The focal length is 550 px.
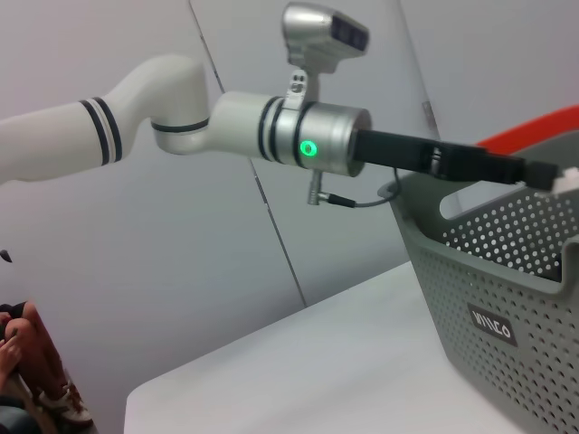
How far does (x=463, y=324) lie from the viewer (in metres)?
0.470

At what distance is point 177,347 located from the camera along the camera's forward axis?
3.062 ft

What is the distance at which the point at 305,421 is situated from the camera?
580mm

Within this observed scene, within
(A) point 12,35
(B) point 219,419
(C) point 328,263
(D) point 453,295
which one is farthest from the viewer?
(C) point 328,263

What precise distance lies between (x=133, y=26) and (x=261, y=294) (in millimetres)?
464

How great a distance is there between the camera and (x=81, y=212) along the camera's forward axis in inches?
33.88

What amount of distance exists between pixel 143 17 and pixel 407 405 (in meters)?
0.639

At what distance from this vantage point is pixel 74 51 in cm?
80.4

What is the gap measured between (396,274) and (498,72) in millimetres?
332

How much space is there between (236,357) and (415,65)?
20.86 inches

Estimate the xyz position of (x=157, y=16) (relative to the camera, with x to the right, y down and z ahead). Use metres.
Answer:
(-0.201, -0.297, 0.810)

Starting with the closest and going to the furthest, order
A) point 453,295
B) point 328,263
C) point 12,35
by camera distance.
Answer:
point 453,295 → point 12,35 → point 328,263

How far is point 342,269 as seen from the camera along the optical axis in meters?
0.945

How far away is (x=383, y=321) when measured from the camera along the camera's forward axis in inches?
28.77

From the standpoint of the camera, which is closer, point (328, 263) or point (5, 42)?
point (5, 42)

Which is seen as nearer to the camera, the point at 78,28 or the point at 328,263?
the point at 78,28

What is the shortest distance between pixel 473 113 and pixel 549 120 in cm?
21.0

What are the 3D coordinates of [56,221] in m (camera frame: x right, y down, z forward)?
(-0.371, 0.003, 0.858)

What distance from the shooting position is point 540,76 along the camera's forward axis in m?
0.672

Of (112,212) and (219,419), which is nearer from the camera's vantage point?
(219,419)

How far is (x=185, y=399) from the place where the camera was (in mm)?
729

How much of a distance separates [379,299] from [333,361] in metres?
0.156

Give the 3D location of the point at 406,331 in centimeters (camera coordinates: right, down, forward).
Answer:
(13.8, 13.9, 68.0)
